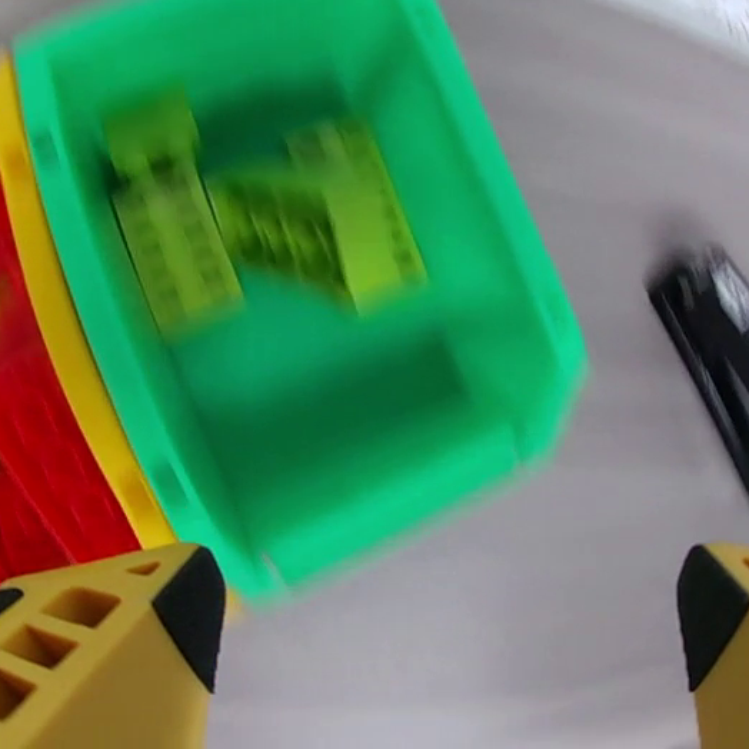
Would the lime bricks survive a crop that discards the left half of the image?
A) no
B) yes
A)
For the lime bricks to be deleted by the crop, which half of the frame should be trimmed off, left or right?
A) right
B) left
B)
